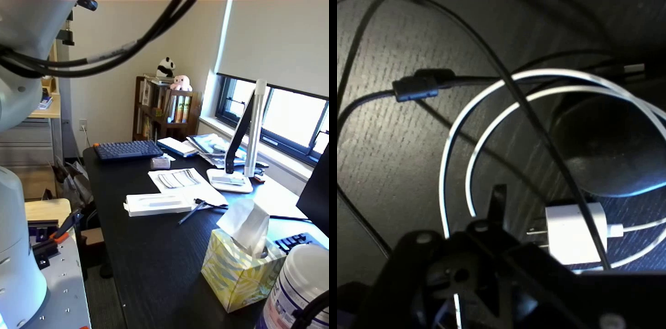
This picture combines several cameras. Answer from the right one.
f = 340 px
### distance from camera to the white charger seen at <577, 233> (cm)?
23.7 cm

### I need to know which of the small dark connector seen at <419, 85> and the spot at pixel <403, 184> is farther from the camera.
The spot at pixel <403, 184>

### Say how far the spot at pixel <457, 66> is from the small dark connector seen at <419, 85>. [cm]
3.0 cm

### The spot at pixel <457, 66> — depth (cm)?
22.3 cm

